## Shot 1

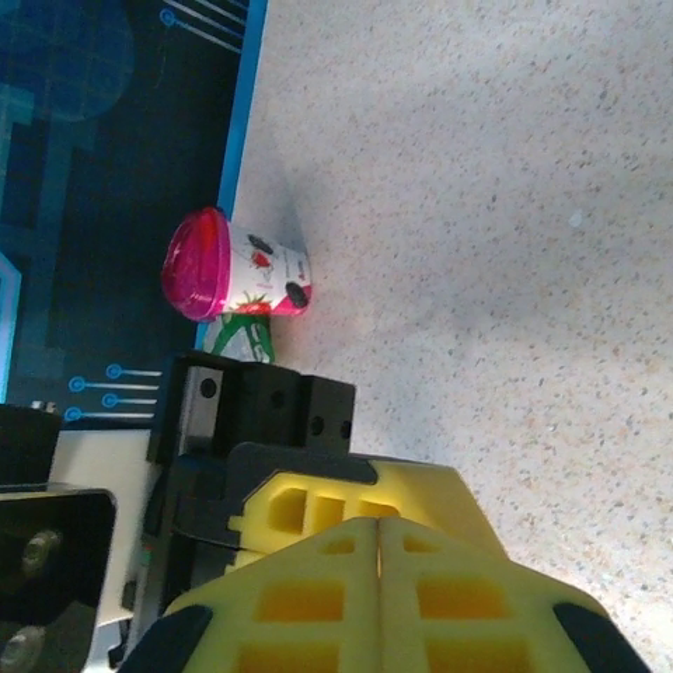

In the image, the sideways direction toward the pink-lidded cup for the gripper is left.
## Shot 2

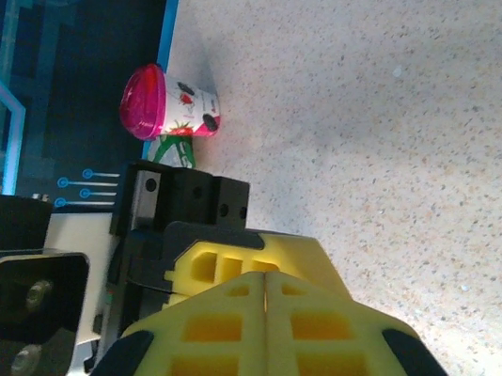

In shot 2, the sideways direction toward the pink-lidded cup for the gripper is left.
